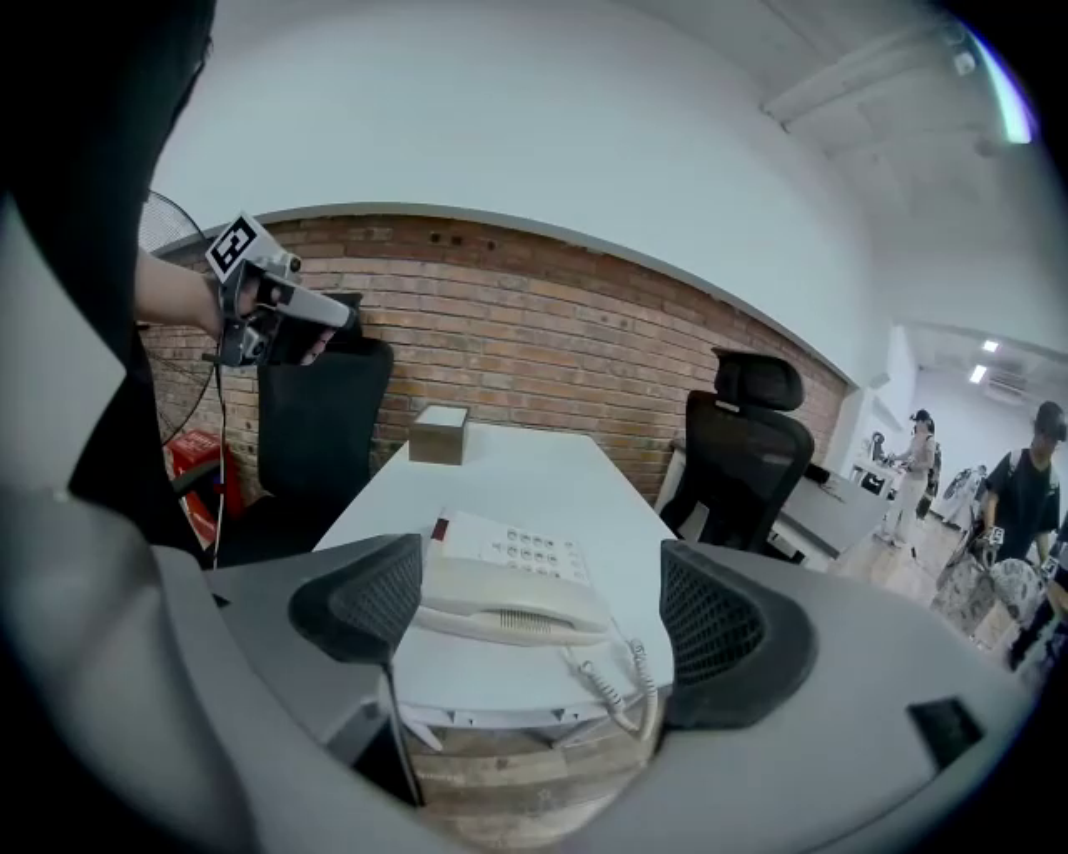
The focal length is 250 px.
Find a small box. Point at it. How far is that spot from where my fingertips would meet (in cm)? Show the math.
Where the fingertips would meet: at (519, 538), depth ≈ 10.7 cm
Small box: at (436, 437), depth ≈ 56.3 cm
Forward = object depth - fingertip depth = 56.3 - 10.7 = 45.6 cm
Right of the fingertips ≈ -22.3 cm
Down from the fingertips ≈ -1.2 cm
Total distance = sqrt(forward^2 + right^2 + down^2) = sqrt(45.6^2 + (-22.3)^2 + (-1.2)^2) = 50.8 cm
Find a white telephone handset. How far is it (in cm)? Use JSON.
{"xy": [479, 601], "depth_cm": 19.6}
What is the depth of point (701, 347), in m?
1.01
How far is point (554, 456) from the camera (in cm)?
74.8
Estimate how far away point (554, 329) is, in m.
0.89
